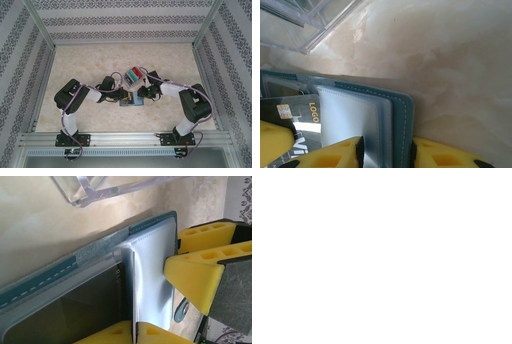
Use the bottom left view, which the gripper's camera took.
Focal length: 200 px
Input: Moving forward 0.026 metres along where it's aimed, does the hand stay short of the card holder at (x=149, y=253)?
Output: yes
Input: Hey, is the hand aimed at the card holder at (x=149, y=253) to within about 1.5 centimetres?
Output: no
